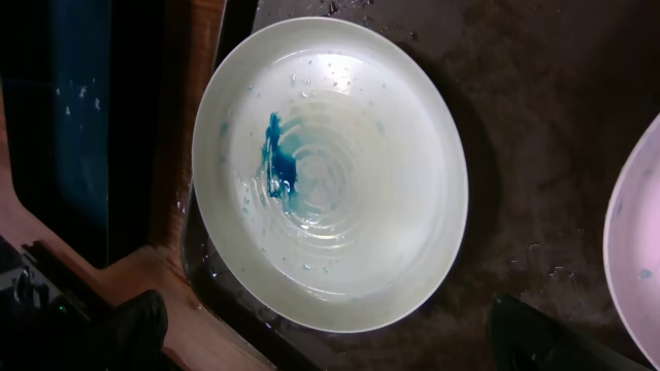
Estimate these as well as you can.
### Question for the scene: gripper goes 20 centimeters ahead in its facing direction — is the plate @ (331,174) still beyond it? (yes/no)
No.

